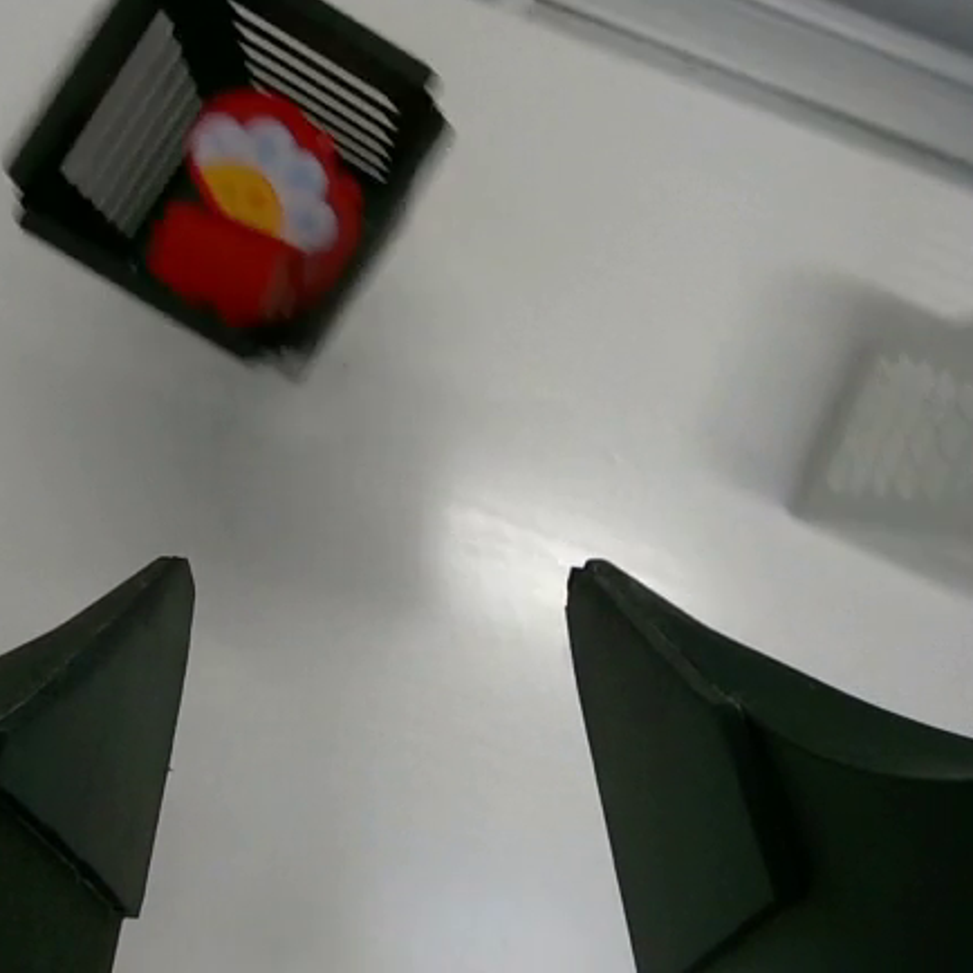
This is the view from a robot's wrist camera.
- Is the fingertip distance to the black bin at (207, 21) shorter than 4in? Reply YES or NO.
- NO
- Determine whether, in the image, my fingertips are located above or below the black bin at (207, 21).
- below
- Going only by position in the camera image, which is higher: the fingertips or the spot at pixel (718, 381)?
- the spot at pixel (718, 381)
